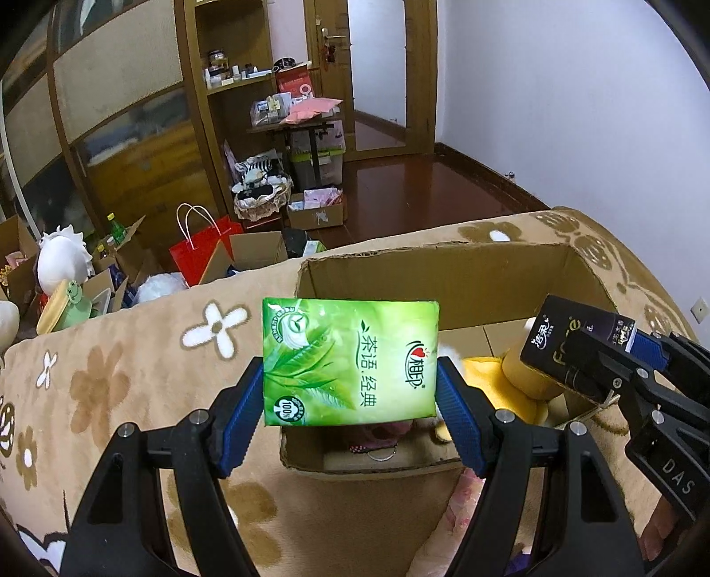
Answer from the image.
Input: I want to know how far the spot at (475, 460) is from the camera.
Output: 64 mm
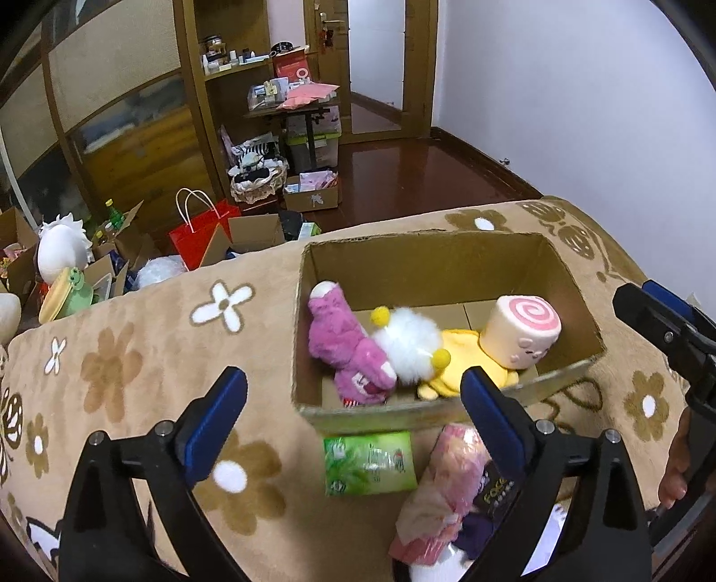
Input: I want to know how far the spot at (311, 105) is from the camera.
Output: 868 mm
